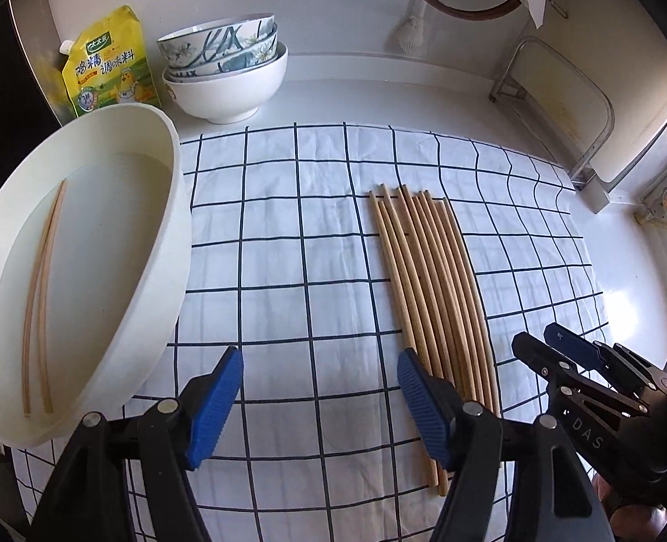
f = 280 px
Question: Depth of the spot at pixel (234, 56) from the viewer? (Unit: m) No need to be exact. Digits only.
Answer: 0.18

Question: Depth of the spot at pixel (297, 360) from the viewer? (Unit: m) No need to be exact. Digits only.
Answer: 0.17

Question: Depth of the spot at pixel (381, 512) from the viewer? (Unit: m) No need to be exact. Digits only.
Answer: 0.13

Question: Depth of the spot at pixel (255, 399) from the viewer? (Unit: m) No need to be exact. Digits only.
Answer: 0.16

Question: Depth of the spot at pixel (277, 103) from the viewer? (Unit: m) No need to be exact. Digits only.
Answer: 0.29

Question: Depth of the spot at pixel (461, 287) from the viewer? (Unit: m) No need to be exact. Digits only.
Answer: 0.21

